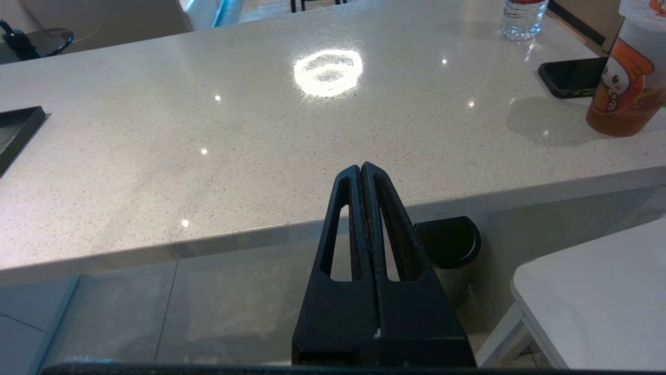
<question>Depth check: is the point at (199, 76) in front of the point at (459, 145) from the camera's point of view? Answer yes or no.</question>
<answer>No</answer>
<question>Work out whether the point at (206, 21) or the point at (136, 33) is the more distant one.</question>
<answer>point at (206, 21)</answer>
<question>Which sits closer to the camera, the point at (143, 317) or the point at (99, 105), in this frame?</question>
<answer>point at (99, 105)</answer>
